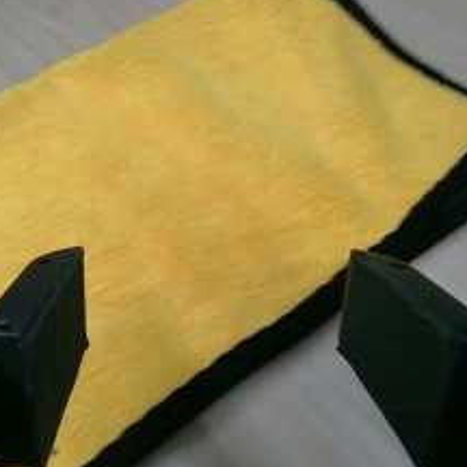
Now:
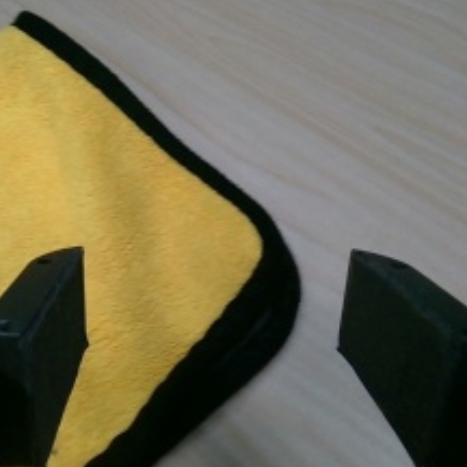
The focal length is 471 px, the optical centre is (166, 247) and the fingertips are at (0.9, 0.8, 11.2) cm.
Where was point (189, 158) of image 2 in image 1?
[412, 58]
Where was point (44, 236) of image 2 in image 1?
[298, 109]
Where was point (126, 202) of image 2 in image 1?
[364, 85]
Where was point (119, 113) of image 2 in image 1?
[354, 20]
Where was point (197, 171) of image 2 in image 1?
[422, 68]
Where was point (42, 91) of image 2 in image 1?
[283, 5]
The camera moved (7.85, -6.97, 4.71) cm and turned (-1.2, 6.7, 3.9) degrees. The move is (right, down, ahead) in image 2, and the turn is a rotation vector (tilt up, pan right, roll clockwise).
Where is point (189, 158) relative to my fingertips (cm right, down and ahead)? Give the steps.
Match in image 1: (412, 58)
Lens distortion: small
With the camera's turn undone = (412, 58) rotated by (1.2, -6.7, -3.9) degrees = (335, 42)
Disparity in x = 335 - 189 = 146 px
Pixels from centre = 335 - 166 = 169 px
Depth = (focal length × move right - pixels from centre × move ahead) / disparity = (471 × 7.85 - 169 × 4.71) / 146 = (3697.35 - 795.99) / 146 = 2901.36 / 146 = 19.9 cm
Right of the camera = (x - centre x) × depth / focal length = (189 - 166) × 19.9 / 471 = 1.0 cm
Down from the camera = (y - centre y) × depth / focal length = (158 - 247) × 19.9 / 471 = -3.8 cm
Offset = (right, down, depth) - fingertips = (1.0, -3.8, 19.9) - (0.9, 0.8, 11.2) = (0.1, -4.6, 8.7) cm
Would the fingertips close on that exact spot? no
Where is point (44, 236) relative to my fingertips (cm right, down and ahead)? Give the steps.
Match in image 1: (298, 109)
Lens distortion: small
With the camera's turn undone = (298, 109) rotated by (1.2, -6.7, -3.9) degrees = (231, 95)
Disparity in x = 231 - 44 = 187 px
Pixels from centre = 231 - 166 = 65 px
Depth = (focal length × move right - pixels from centre × move ahead) / disparity = (471 × 7.85 - 65 × 4.71) / 187 = (3697.35 - 306.15) / 187 = 3391.2 / 187 = 18.1 cm
Right of the camera = (x - centre x) × depth / focal length = (44 - 166) × 18.1 / 471 = -4.7 cm
Down from the camera = (y - centre y) × depth / focal length = (236 - 247) × 18.1 / 471 = -0.4 cm
Offset = (right, down, depth) - fingertips = (-4.7, -0.4, 18.1) - (0.9, 0.8, 11.2) = (-5.6, -1.2, 6.9) cm
Would the fingertips close on that exact spot? no
